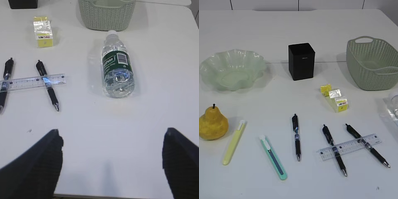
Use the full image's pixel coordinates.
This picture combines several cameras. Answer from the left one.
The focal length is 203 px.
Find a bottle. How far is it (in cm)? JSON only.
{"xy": [117, 66], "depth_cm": 39.2}
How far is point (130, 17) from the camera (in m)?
0.534
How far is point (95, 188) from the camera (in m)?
0.308
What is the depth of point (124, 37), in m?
0.550
